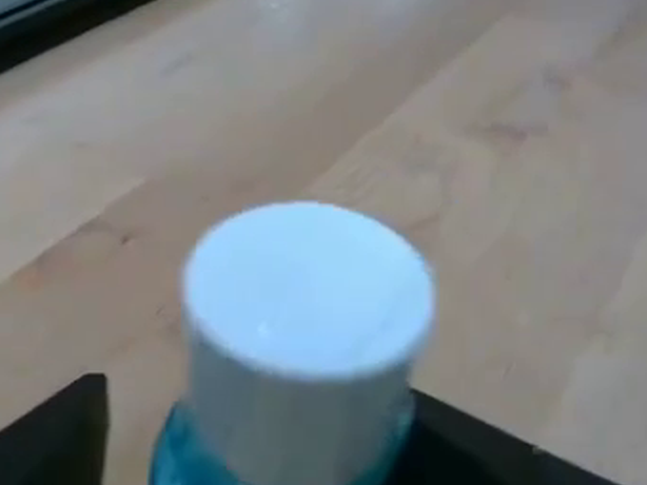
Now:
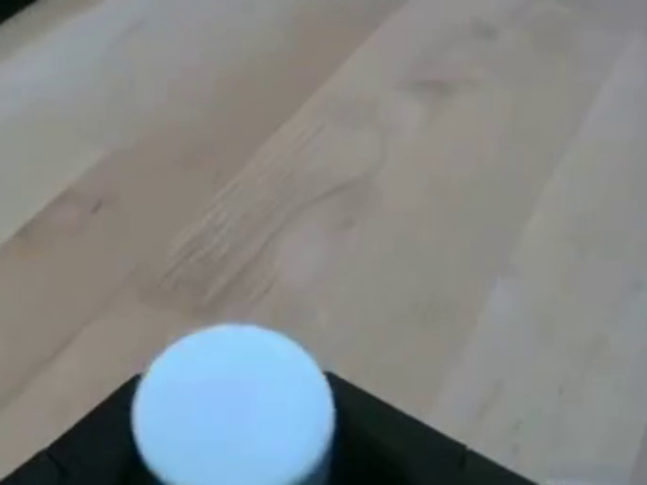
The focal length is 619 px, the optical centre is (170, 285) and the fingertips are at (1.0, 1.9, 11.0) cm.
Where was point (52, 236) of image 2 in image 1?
[76, 264]
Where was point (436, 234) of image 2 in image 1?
[515, 290]
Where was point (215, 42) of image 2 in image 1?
[266, 80]
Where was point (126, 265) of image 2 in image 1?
[155, 300]
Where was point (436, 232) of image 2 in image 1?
[515, 288]
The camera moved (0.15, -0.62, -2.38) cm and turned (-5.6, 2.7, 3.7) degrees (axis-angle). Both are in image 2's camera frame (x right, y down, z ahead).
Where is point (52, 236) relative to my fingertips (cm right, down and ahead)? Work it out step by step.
Same point in image 1: (76, 264)
Lens distortion: small
With the camera's turn undone = (76, 264) rotated by (5.6, -2.7, -3.7) degrees = (42, 210)
Disparity in y = 210 - 236 = -26 px
Pixels from centre = 210 - 285 = -75 px
Depth = (focal length * move down - pixels from centre * move ahead) / disparity = (619 * (-0.62) - (-75) * (-2.38)) / (-26) = (-383.78 - 178.5) / (-26) = -562.28 / (-26) = 21.6 cm
Right of the camera = (x - centre x) * depth / focal length = (52 - 170) * 21.6 / 619 = -4.1 cm
Down from the camera = (y - centre y) * depth / focal length = (236 - 285) * 21.6 / 619 = -1.7 cm
Offset = (right, down, depth) - fingertips = (-4.1, -1.7, 21.6) - (1.0, 1.9, 11.0) = (-5.1, -3.6, 10.6) cm
Between the fingers? no
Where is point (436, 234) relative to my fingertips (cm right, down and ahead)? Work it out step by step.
Same point in image 1: (515, 290)
Lens distortion: small
With the camera's turn undone = (515, 290) rotated by (5.6, -2.7, -3.7) degrees = (477, 209)
Disparity in x = 477 - 436 = 41 px
Pixels from centre = 477 - 170 = 307 px
Depth = (focal length * move right - pixels from centre * move ahead) / disparity = (619 * 0.15 - 307 * (-2.38)) / 41 = (92.85 - (-730.66)) / 41 = 823.51 / 41 = 20.1 cm
Right of the camera = (x - centre x) * depth / focal length = (436 - 170) * 20.1 / 619 = 8.6 cm
Down from the camera = (y - centre y) * depth / focal length = (234 - 285) * 20.1 / 619 = -1.7 cm
Offset = (right, down, depth) - fingertips = (8.6, -1.7, 20.1) - (1.0, 1.9, 11.0) = (7.6, -3.6, 9.1) cm
Between the fingers? no
